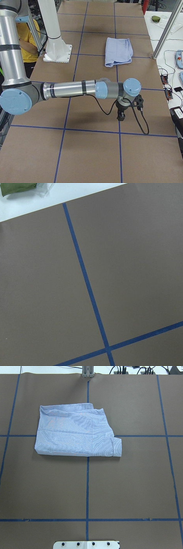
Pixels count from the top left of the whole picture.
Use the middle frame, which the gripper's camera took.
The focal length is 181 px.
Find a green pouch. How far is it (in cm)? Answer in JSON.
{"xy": [19, 186], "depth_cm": 59.2}
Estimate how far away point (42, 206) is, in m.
0.61
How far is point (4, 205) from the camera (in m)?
0.62
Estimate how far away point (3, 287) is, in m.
0.45
